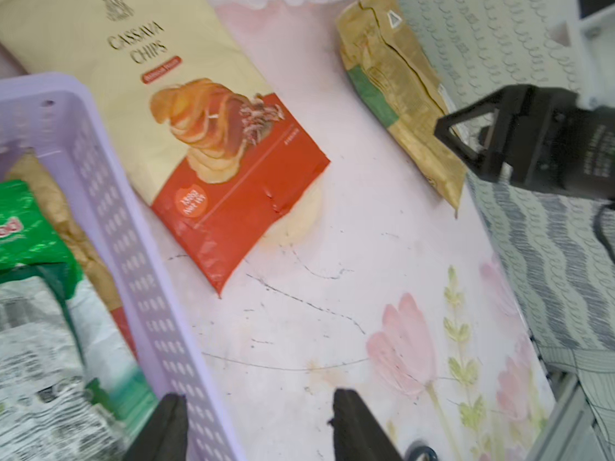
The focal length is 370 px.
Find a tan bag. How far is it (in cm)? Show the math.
Position in the image: (393, 77)
Edge pixels: (353, 3), (459, 200)
Span in pixels = sqrt((459 - 353)**2 + (200 - 3)**2) = 224 px
Real span ~ 28.4 cm
Depth = focal length * real span / span in pixels = 370 * 28.4 / 224 = 46.9 cm
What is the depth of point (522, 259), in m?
0.61
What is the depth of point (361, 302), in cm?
41.0
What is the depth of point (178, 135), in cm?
32.6
